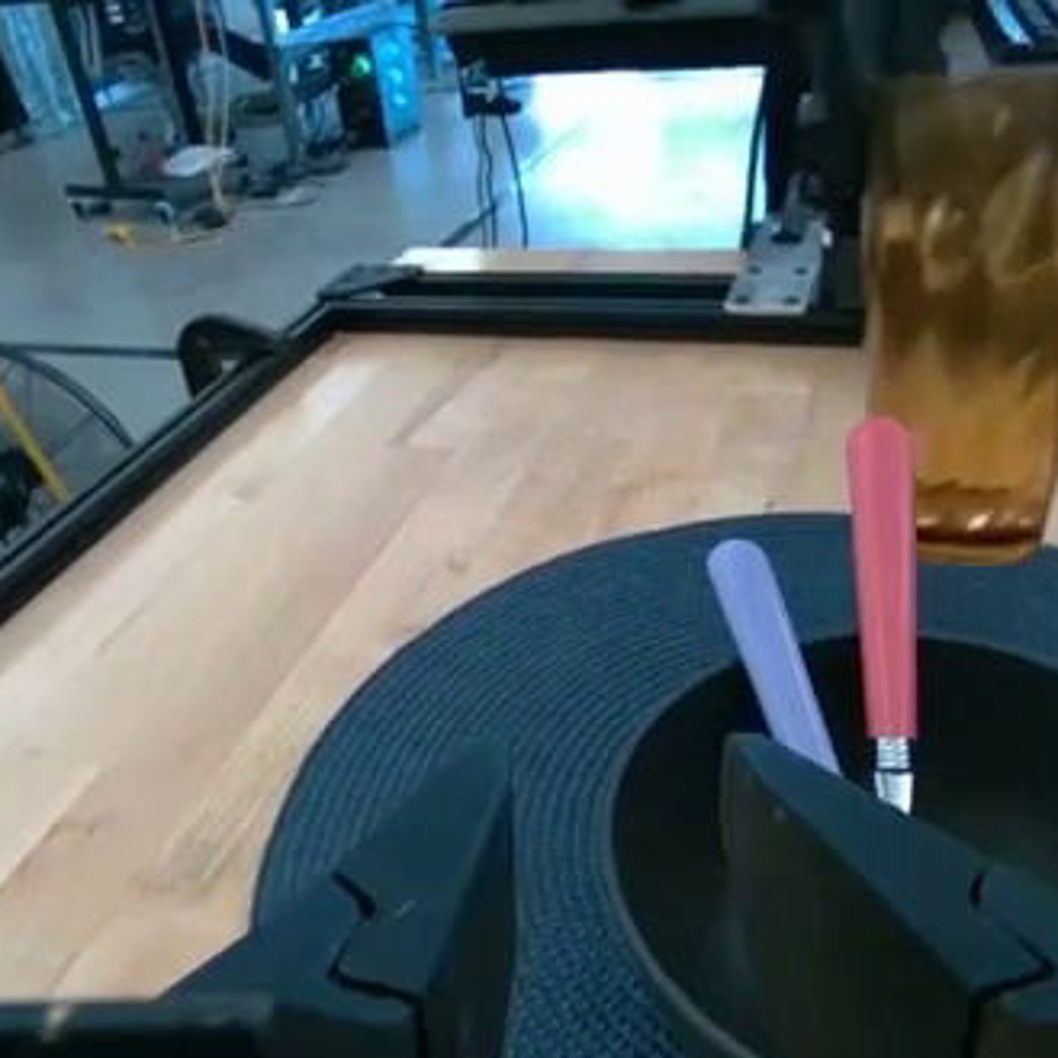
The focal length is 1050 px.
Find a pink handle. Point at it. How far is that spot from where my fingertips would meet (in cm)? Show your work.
Where the fingertips would meet: pixel (609, 770), depth ≈ 11.0 cm
Pink handle: pixel (879, 438), depth ≈ 30.2 cm
Forward = object depth - fingertip depth = 30.2 - 11.0 = 19.2 cm
Right of the fingertips ≈ 9.6 cm
Down from the fingertips ≈ -6.2 cm
Straight-line distance = sqrt(forward^2 + right^2 + down^2) = sqrt(19.2^2 + 9.6^2 + (-6.2)^2) = 22.3 cm
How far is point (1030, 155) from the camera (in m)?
0.305
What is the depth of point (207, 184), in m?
4.363
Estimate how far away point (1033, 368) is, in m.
0.330
